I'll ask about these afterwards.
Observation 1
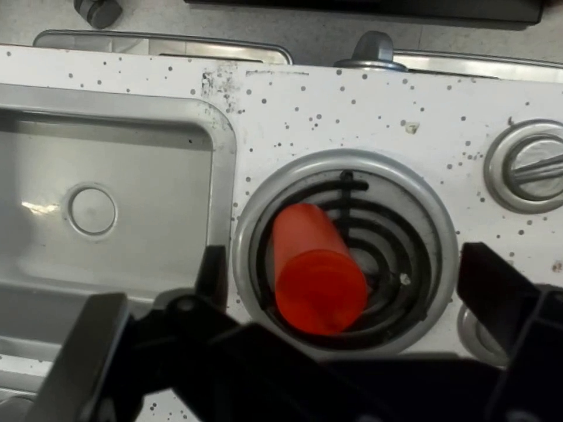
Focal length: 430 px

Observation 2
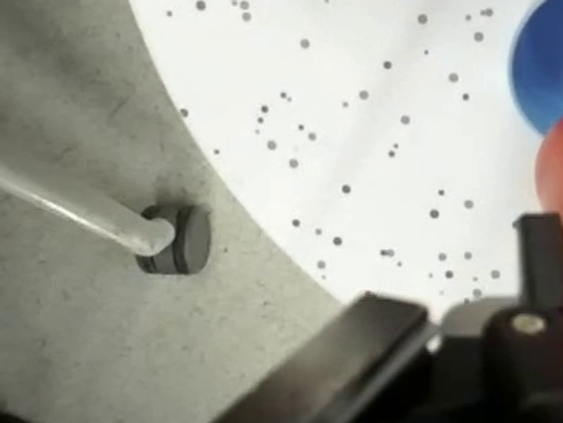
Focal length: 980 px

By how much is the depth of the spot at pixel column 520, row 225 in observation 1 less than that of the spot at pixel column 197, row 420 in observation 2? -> 772 millimeters
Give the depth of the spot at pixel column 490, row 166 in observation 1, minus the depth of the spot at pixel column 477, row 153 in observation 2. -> -78 millimeters
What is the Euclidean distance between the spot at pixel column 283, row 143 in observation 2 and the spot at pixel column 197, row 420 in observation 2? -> about 729 millimeters
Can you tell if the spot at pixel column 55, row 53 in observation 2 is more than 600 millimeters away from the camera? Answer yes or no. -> yes
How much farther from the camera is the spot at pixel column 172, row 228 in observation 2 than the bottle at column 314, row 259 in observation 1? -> 741 millimeters
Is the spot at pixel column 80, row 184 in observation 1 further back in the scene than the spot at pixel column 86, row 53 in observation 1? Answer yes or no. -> yes
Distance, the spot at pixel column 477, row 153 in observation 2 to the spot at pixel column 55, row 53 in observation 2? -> about 680 millimeters
